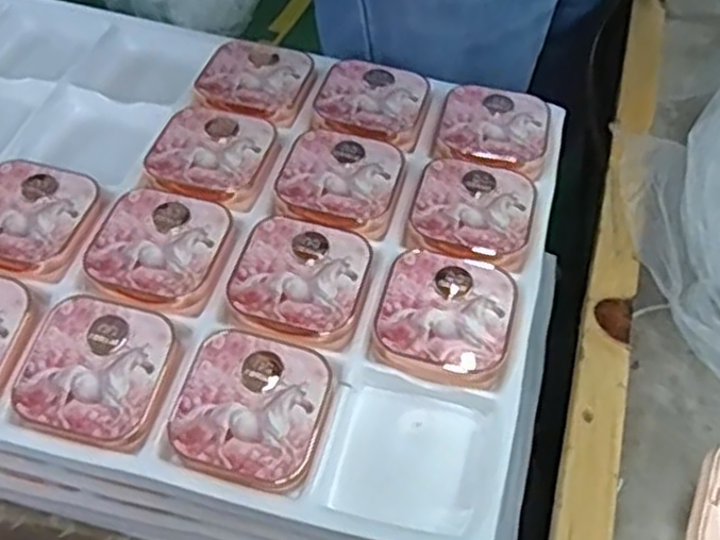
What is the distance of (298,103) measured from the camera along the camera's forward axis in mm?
563

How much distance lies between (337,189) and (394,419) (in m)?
0.152

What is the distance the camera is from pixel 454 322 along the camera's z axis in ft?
1.464

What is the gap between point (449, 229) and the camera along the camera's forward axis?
489 mm

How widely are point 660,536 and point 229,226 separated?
0.300 m

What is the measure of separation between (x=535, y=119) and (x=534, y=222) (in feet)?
0.329

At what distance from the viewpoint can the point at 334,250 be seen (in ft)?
1.555

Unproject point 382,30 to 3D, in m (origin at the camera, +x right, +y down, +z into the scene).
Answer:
(0.017, -0.178, 0.583)

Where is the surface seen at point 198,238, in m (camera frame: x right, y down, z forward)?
(-0.097, -0.019, 0.477)

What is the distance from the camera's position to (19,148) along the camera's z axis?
0.543 meters

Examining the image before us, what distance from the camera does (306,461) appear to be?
0.408 meters

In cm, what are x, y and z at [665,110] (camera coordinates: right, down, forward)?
(24.5, -12.8, 62.2)

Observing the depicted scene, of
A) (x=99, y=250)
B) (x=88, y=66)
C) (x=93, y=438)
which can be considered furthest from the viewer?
(x=88, y=66)

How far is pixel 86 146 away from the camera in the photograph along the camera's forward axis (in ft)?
1.827

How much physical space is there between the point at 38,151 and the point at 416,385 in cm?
31.1

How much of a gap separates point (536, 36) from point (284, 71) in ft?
0.656

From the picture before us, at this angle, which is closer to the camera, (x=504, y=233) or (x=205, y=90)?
(x=504, y=233)

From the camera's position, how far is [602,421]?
428mm

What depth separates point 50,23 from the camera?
645 millimetres

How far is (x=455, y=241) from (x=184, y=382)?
0.184m

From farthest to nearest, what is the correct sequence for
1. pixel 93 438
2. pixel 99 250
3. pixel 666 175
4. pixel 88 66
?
pixel 88 66
pixel 666 175
pixel 99 250
pixel 93 438

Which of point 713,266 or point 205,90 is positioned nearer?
point 713,266

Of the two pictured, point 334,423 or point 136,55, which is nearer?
point 334,423
